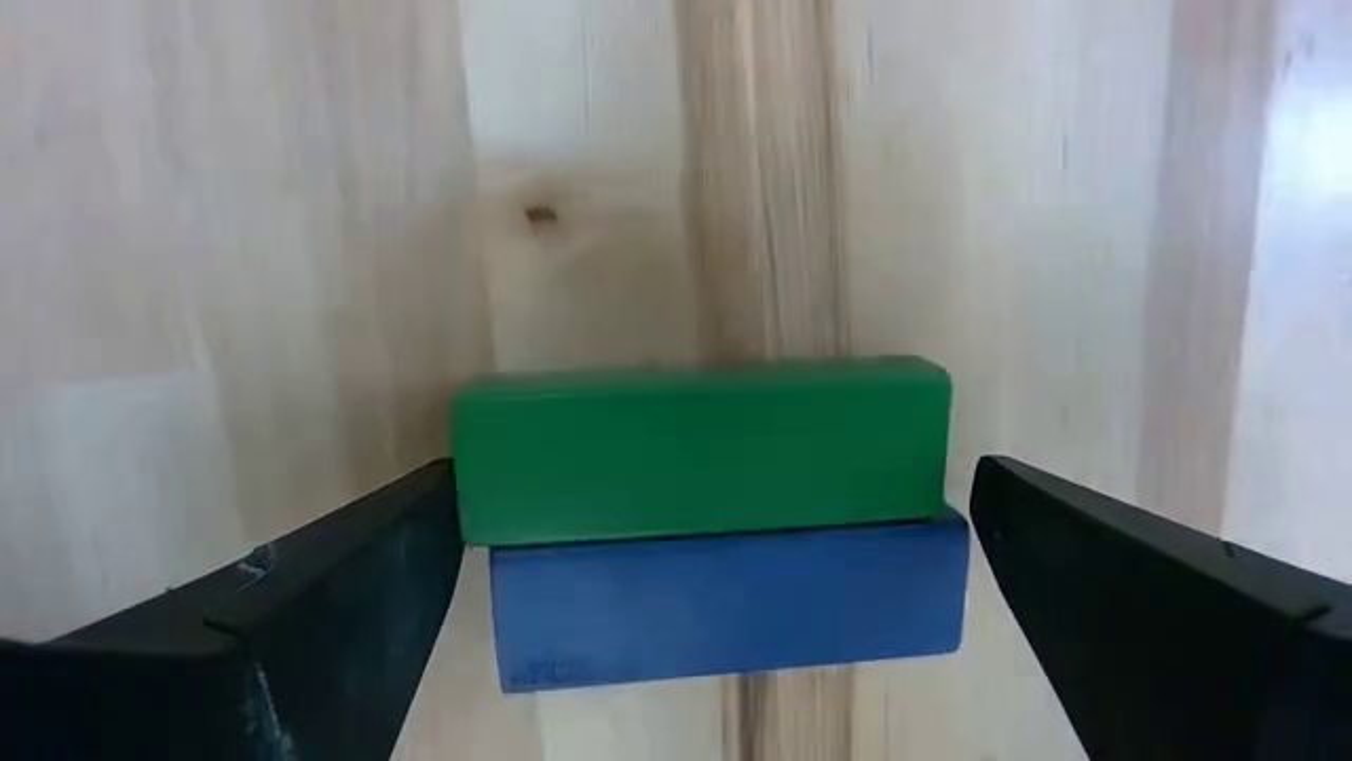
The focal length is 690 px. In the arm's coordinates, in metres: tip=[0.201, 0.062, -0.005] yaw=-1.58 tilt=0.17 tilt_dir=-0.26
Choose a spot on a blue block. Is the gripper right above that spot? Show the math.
Blue block: pixel (655, 609)
Where the gripper would land: (738, 492)
Gap right in the picture ≈ -0.013 m
Gap up in the picture ≈ -0.016 m
Picture right, in the arm's axes = (cos(yaw), sin(yaw)) = (cos(-1.58), sin(-1.58)) = (-0.009, -1.000)
Picture up, in the arm's axes = (-sin(yaw), cos(yaw)) = (1.000, -0.009)
Move = gap right × picture right + gap up × picture up = -0.013 × (-0.009, -1.000) + (-0.016) × (1.000, -0.009) = (-0.016, 0.013) m
New position = tip + move = (0.201, 0.062) + (-0.016, 0.013) = (0.185, 0.075) m
Distance to move = √((-0.016)² + 0.013²) = 0.021 m
Lined up (within 0.02 m)? 0.021 ≥ 0.02, so no
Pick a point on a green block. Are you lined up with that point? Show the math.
Green block: pixel (622, 453)
Where the gripper would land: (738, 492)
Gap right in the picture ≈ -0.018 m
Gap up in the picture ≈ 0.009 m
Picture right, in the arm's axes = (cos(yaw), sin(yaw)) = (cos(-1.58), sin(-1.58)) = (-0.009, -1.000)
Picture up, in the arm's axes = (-sin(yaw), cos(yaw)) = (1.000, -0.009)
Move = gap right × picture right + gap up × picture up = -0.018 × (-0.009, -1.000) + 0.009 × (1.000, -0.009) = (0.009, 0.018) m
New position = tip + move = (0.201, 0.062) + (0.009, 0.018) = (0.210, 0.080) m
Distance to move = √(0.009² + 0.018²) = 0.02012 m
Lined up (within 0.02 m)? 0.02012 ≥ 0.02, so no
